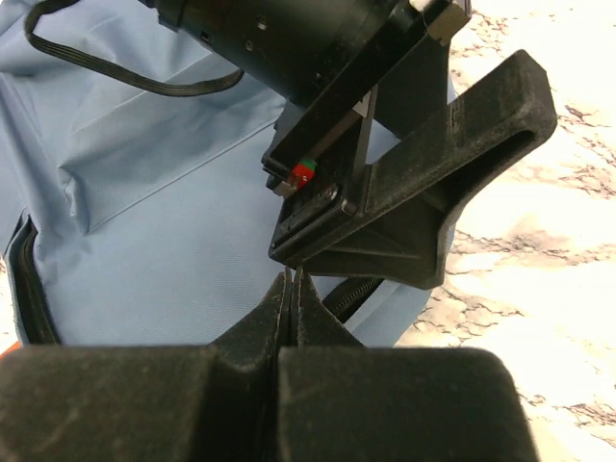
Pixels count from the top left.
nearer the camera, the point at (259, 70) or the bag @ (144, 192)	the point at (259, 70)
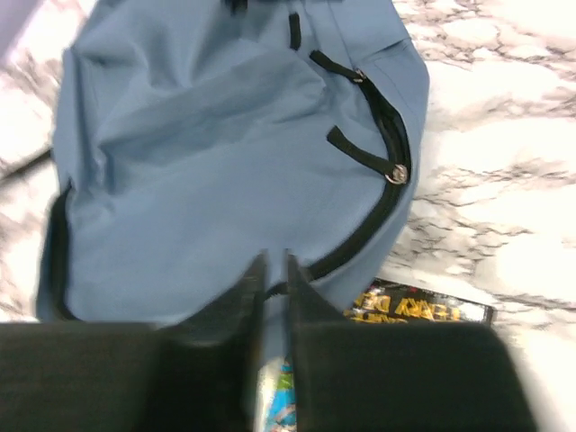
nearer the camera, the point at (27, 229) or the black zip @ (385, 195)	the black zip @ (385, 195)
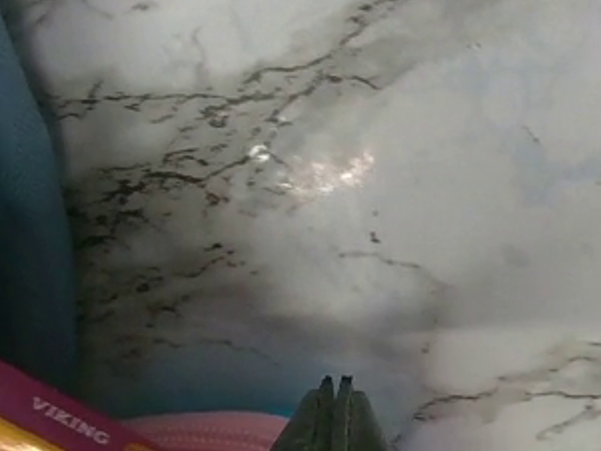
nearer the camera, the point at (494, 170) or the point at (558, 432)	the point at (494, 170)
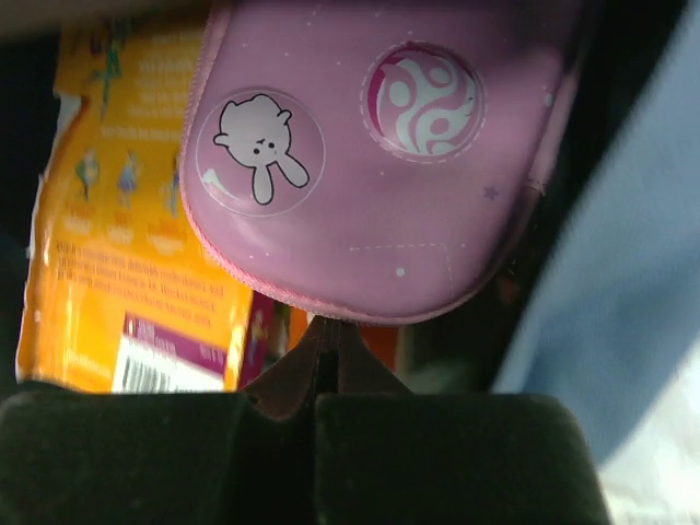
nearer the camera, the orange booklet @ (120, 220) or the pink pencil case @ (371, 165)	the pink pencil case
